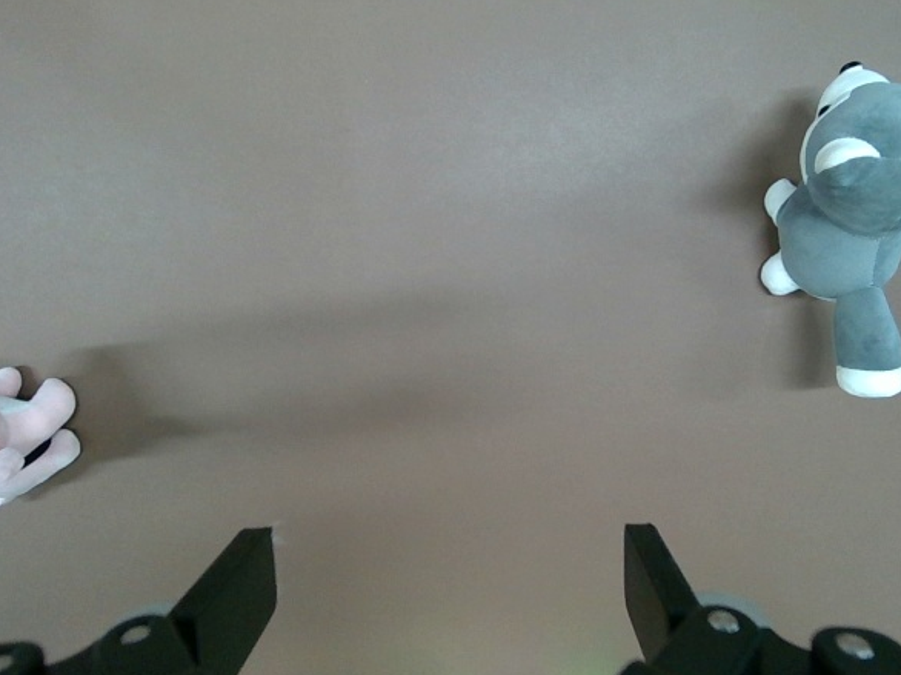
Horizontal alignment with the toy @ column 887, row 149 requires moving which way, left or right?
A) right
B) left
A

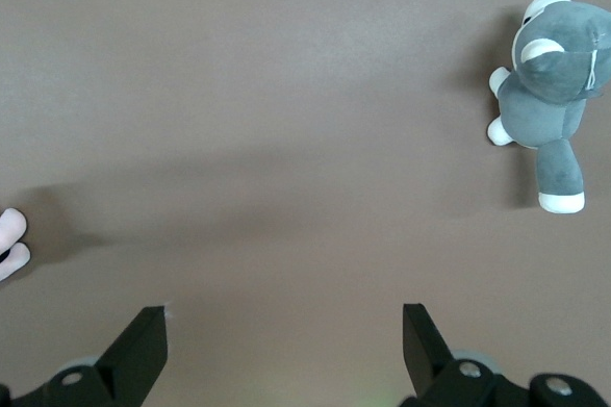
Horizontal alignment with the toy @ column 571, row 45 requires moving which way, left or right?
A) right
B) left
A

